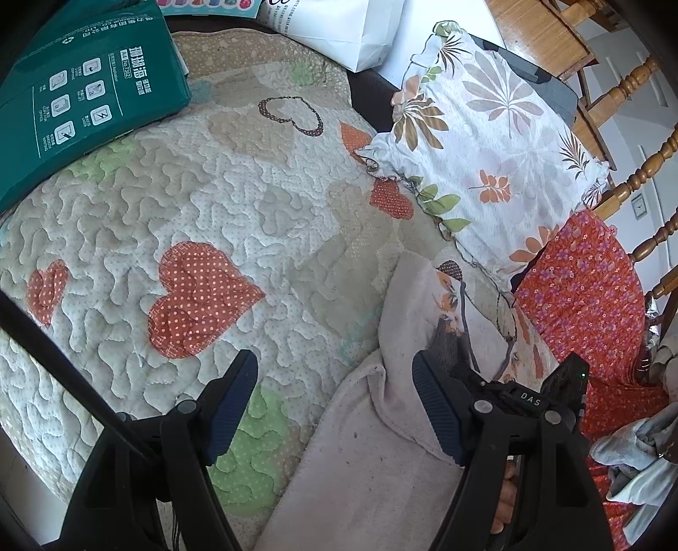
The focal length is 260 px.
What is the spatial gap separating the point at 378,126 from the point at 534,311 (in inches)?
24.99

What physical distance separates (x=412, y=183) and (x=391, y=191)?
0.193 feet

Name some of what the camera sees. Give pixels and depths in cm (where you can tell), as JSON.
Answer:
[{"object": "pale pink small garment", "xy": [373, 449], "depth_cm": 19.3}, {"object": "white bag", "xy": [348, 30]}, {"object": "green paper pack", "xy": [80, 98]}, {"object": "red flowered cloth", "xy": [593, 305]}, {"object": "leaf-print folded cloth", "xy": [487, 148], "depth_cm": 35.7}, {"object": "heart-patterned quilt", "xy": [169, 203], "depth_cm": 18.0}]

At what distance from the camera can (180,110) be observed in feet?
0.70

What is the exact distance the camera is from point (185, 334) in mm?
156

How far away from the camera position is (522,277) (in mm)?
542

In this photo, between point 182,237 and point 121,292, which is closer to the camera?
point 121,292

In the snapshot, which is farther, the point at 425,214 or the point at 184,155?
the point at 425,214

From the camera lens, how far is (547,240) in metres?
0.41

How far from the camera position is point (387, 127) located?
1.541 feet

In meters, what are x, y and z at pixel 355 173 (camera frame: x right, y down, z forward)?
(0.030, -0.161, 0.354)

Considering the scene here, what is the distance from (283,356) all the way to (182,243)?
0.12 m

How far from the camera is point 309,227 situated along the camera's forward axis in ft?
0.84

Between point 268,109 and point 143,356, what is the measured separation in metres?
0.34

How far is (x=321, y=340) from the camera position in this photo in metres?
0.22

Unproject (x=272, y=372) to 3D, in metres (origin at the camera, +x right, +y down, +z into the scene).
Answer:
(-0.047, 0.067, 0.185)

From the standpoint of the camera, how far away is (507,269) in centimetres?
45.8
